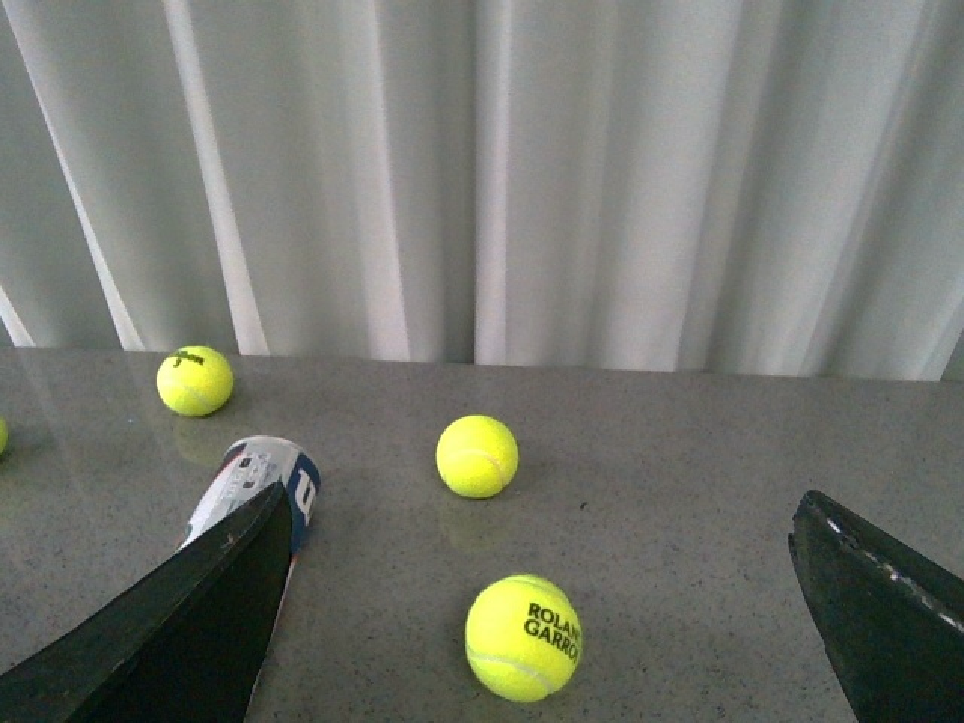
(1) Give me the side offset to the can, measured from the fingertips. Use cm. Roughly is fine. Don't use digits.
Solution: Left seventeen centimetres
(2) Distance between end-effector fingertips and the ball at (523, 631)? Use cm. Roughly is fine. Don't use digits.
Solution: Twenty-six centimetres
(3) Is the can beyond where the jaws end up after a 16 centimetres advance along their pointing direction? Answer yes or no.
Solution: Yes
